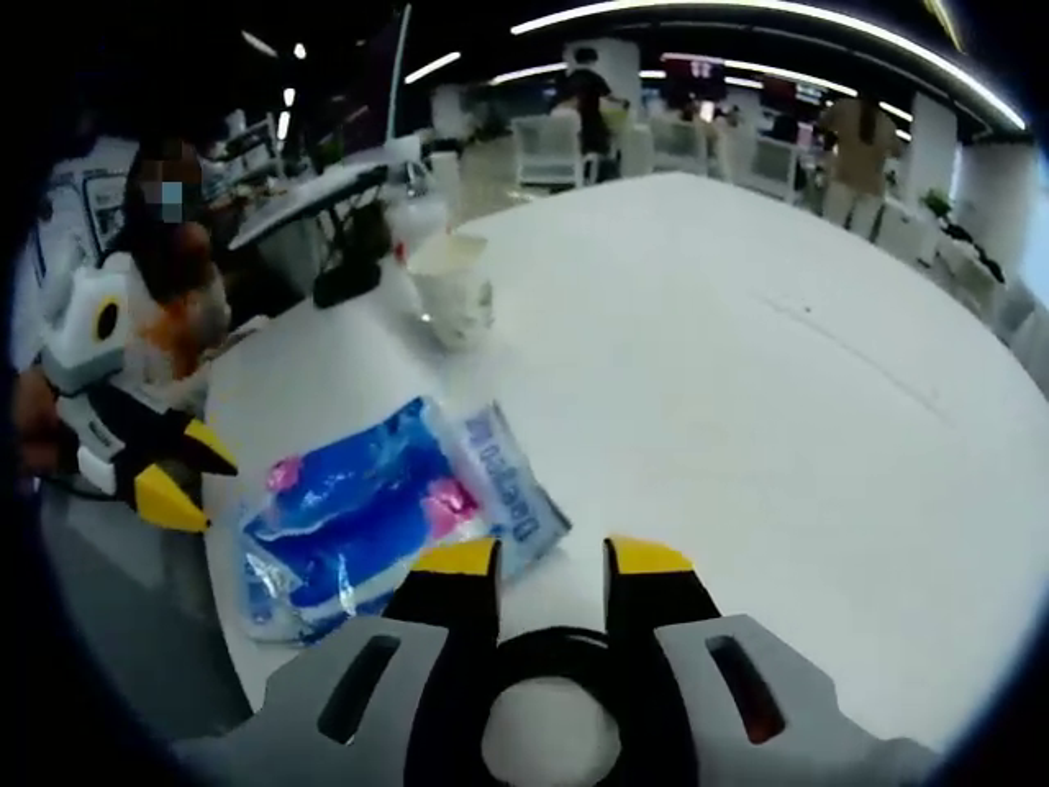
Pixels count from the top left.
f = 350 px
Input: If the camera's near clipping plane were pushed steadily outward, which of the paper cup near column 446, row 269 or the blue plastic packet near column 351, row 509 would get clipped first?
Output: the blue plastic packet
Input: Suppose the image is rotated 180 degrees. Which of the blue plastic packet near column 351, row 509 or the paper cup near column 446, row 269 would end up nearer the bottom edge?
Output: the paper cup
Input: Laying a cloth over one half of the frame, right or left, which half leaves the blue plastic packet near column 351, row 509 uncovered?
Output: right
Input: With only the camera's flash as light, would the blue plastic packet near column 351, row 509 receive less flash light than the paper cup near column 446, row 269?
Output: no
